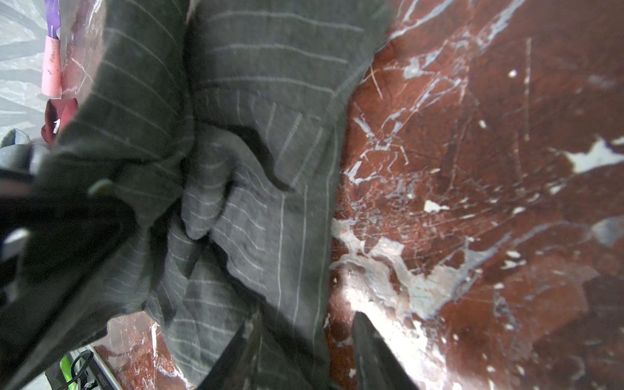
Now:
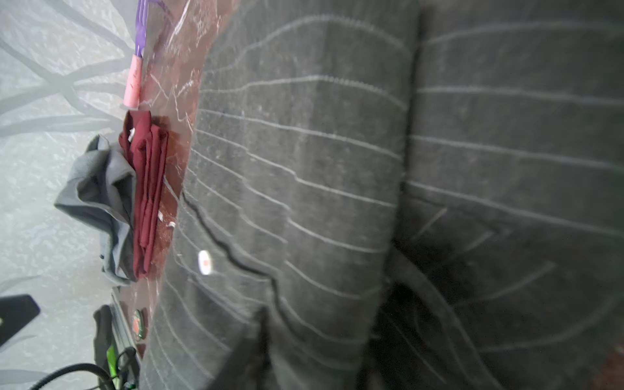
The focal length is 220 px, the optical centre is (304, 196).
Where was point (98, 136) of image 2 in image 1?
[15, 131]
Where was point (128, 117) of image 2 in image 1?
[50, 107]
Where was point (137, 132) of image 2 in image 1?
[63, 122]
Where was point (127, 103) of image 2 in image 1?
[46, 92]
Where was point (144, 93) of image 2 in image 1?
[67, 80]
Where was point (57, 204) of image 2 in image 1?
out of view
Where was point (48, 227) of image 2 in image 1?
out of view
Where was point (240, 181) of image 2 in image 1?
hidden
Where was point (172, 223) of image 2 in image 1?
hidden
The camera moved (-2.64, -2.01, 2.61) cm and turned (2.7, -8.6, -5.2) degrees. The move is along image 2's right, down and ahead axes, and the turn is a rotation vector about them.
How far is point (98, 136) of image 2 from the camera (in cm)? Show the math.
Match in image 1: (15, 131)
Lens distortion: small
Corrected for the turn = (15, 131) rotated by (-2.7, 8.6, 5.2) degrees = (99, 131)
Parallax in y = 131 - 136 = -5 px, too small to triangulate
Depth by eye ≈ 45.1 cm
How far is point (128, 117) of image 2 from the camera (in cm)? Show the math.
Match in image 1: (50, 107)
Lens distortion: small
Corrected for the turn = (50, 107) rotated by (-2.7, 8.6, 5.2) degrees = (126, 112)
Parallax in y = 112 - 117 = -5 px, too small to triangulate
Depth by eye ≈ 44.7 cm
